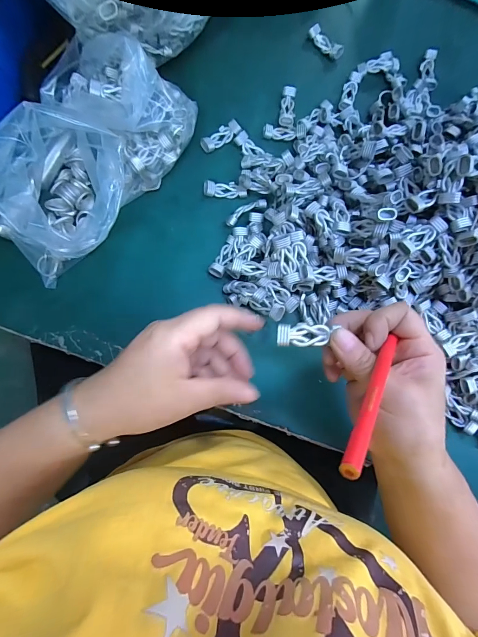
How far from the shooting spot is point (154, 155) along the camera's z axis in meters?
0.304

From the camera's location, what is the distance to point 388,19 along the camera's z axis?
1.280ft

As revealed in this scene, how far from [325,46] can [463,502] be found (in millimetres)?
458

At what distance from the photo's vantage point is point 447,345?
29.2 cm

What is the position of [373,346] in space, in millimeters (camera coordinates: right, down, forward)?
(91, 19, 219)

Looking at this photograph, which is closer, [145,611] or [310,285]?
[145,611]

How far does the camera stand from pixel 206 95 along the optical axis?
0.347 m

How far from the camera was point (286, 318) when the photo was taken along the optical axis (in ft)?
1.064

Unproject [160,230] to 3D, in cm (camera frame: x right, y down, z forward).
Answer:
(-7.9, -8.9, 32.4)

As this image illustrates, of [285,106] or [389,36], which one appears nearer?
[285,106]

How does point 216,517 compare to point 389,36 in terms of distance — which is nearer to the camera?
point 216,517

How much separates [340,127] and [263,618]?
16.40 inches

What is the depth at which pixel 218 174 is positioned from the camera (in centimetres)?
33.6

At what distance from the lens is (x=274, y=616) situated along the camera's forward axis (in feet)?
0.503

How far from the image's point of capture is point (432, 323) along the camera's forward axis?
1.009 ft

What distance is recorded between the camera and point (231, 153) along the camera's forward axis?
0.340 m

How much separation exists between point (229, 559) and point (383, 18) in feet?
1.861

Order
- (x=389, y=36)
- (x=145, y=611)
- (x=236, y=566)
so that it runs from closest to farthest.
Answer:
(x=145, y=611) < (x=236, y=566) < (x=389, y=36)

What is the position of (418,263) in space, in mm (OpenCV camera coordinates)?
(162, -50, 292)

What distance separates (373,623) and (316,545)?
0.143 feet

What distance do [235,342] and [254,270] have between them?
0.266 feet

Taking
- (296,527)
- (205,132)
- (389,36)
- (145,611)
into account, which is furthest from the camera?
(389,36)

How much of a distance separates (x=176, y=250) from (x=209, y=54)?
22.3 cm
